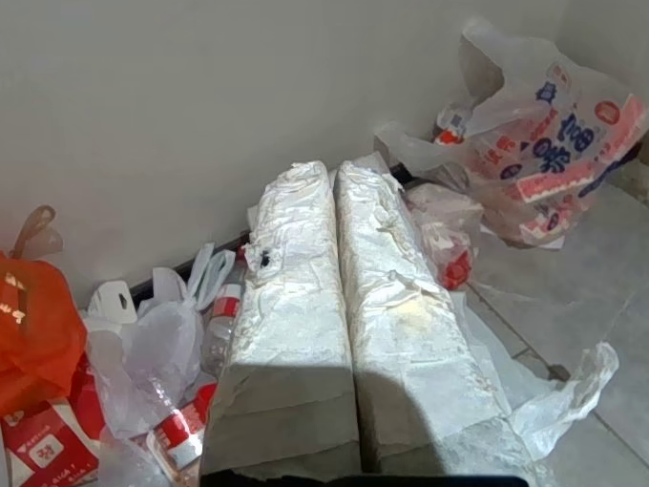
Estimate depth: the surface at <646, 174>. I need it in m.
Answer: roughly 1.143 m
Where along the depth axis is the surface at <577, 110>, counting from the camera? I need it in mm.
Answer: roughly 916 mm
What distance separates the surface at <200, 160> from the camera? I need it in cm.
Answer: roughly 82.2 cm
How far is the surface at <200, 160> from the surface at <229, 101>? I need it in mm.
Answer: roughly 92 mm
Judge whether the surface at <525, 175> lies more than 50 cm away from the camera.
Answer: yes
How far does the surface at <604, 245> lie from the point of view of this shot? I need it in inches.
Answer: roughly 40.7 in
